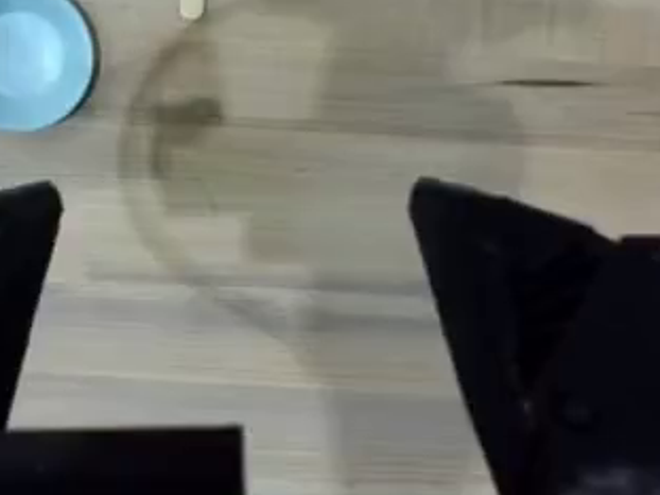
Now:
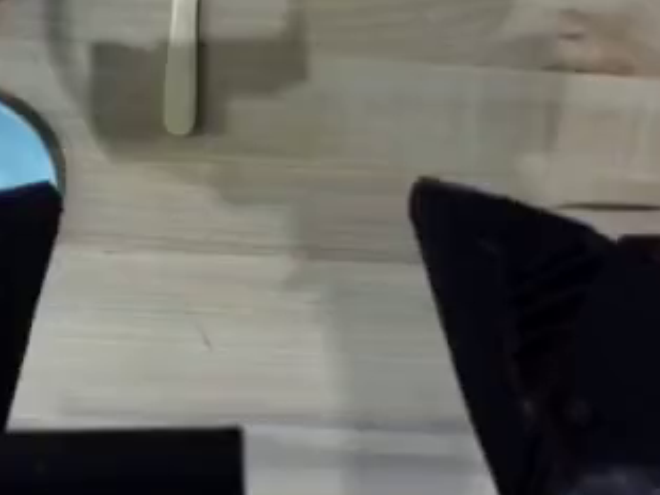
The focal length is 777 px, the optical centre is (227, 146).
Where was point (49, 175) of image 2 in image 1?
[87, 54]
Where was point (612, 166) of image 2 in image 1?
[539, 47]
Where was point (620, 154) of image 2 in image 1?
[545, 36]
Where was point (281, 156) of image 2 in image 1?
[273, 39]
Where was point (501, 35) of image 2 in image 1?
out of view
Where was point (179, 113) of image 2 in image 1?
[191, 2]
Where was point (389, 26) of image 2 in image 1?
out of view
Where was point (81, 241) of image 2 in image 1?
[110, 113]
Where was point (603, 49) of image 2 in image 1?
out of view
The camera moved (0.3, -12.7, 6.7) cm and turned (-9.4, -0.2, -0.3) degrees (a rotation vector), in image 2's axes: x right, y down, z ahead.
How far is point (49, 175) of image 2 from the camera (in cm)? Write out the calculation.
In image 1: (87, 54)
Lens distortion: small
With the camera's turn undone = (87, 54) rotated by (9.4, 0.2, 0.3) degrees = (86, -80)
Parallax in y = -80 - 175 = -255 px
Pixels from centre = -80 - 146 = -226 px
Depth = (focal length · move down - pixels from centre · move ahead) / parallax = (777 · (-12.7) - (-226) · 6.7) / (-255) = (-9867.9 - (-1514.2)) / (-255) = -8353.7 / (-255) = 32.8 cm
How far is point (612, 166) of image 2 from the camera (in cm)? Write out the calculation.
In image 1: (539, 47)
Lens distortion: small
With the camera's turn undone = (539, 47) rotated by (9.4, 0.2, 0.3) degrees = (554, -85)
Parallax in y = -85 - 166 = -251 px
Pixels from centre = -85 - 146 = -231 px
Depth = (focal length · move down - pixels from centre · move ahead) / parallax = (777 · (-12.7) - (-231) · 6.7) / (-251) = (-9867.9 - (-1547.7)) / (-251) = -8320.2 / (-251) = 33.1 cm
